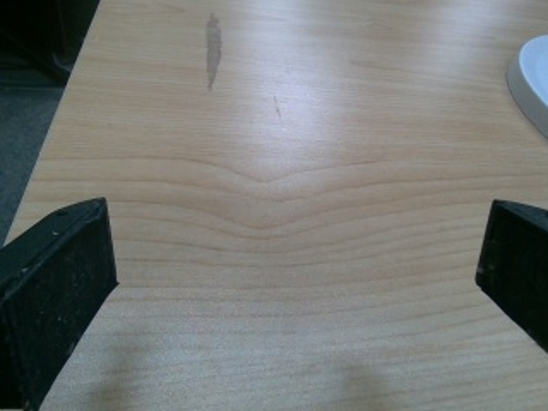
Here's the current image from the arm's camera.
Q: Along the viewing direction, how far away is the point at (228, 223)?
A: around 14.3cm
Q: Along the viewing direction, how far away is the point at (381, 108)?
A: around 21.1cm
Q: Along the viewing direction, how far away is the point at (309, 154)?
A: around 17.6cm
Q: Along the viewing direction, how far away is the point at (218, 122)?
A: around 18.1cm
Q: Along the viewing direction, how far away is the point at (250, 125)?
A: around 18.4cm
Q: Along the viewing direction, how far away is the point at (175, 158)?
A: around 16.1cm
